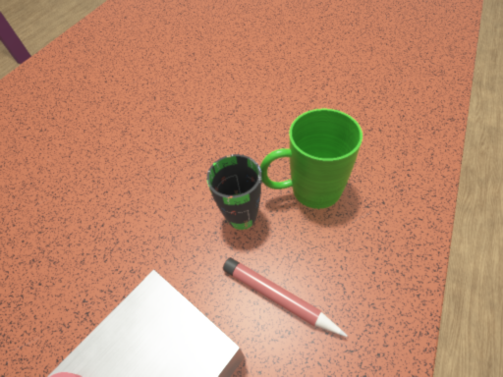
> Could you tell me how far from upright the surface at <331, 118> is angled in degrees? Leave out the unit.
1
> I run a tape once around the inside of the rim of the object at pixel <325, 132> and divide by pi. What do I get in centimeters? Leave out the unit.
7.4
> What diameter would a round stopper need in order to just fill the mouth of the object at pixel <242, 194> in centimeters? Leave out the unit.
5.5
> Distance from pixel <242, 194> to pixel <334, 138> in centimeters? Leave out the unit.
15.1
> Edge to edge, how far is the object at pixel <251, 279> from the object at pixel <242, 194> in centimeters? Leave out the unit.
4.0
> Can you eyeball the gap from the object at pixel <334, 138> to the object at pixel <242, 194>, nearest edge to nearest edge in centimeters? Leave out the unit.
0.7
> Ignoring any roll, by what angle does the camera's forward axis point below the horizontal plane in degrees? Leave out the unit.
55
